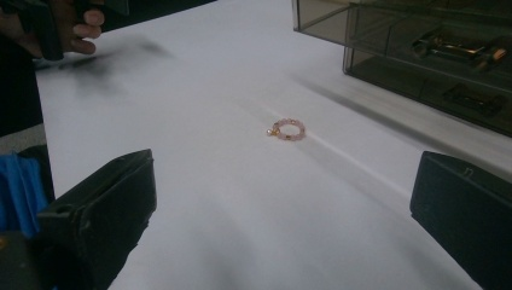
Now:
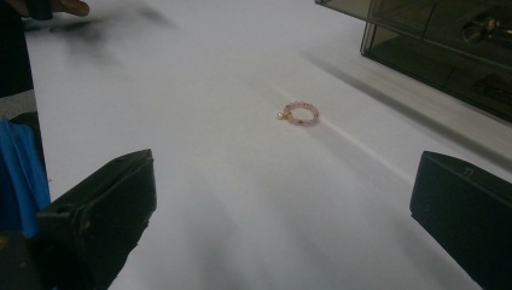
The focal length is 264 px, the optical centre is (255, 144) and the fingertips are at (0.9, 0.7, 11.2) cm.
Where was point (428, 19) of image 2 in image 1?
[387, 40]
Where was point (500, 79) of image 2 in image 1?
[466, 87]
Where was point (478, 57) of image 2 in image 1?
[431, 69]
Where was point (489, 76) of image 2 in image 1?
[456, 86]
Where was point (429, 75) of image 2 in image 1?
[405, 88]
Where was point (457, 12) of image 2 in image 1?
[408, 33]
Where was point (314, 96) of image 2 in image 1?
[301, 113]
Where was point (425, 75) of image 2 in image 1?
[402, 88]
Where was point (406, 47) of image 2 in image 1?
[385, 65]
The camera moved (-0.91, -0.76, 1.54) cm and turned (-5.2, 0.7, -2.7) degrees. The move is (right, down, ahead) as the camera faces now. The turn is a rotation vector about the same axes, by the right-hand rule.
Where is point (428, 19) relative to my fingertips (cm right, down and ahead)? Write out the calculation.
In image 1: (387, 40)
Lens distortion: small
Corrected for the turn = (387, 40) rotated by (5.2, -0.7, 2.7) degrees = (394, 19)
Disparity in x = 394 - 428 = -34 px
Pixels from centre = 394 - 255 = 139 px
Depth = (focal length × move right - pixels from centre × move ahead) / disparity = (264 × (-0.91) - 139 × 1.54) / (-34) = (-240.24 - 214.06) / (-34) = -454.3 / (-34) = 13.4 cm
Right of the camera = (x - centre x) × depth / focal length = (428 - 255) × 13.4 / 264 = 8.8 cm
Down from the camera = (y - centre y) × depth / focal length = (19 - 144) × 13.4 / 264 = -6.3 cm
Offset = (right, down, depth) - fingertips = (8.8, -6.3, 13.4) - (0.9, 0.7, 11.2) = (7.9, -7.0, 2.2) cm
Would the fingertips close on that exact spot? no
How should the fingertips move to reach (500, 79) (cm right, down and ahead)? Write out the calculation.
In image 1: (466, 87)
Lens distortion: small
Corrected for the turn = (466, 87) rotated by (5.2, -0.7, 2.7) degrees = (468, 72)
Disparity in x = 468 - 500 = -32 px
Pixels from centre = 468 - 255 = 213 px
Depth = (focal length × move right - pixels from centre × move ahead) / disparity = (264 × (-0.91) - 213 × 1.54) / (-32) = (-240.24 - 328.02) / (-32) = -568.26 / (-32) = 17.8 cm
Right of the camera ≈ 16.7 cm
Down from the camera ≈ -4.5 cm
Offset = (right, down, depth) - fingertips = (16.7, -4.5, 17.8) - (0.9, 0.7, 11.2) = (15.8, -5.2, 6.6) cm
Would the fingertips close on that exact spot? no
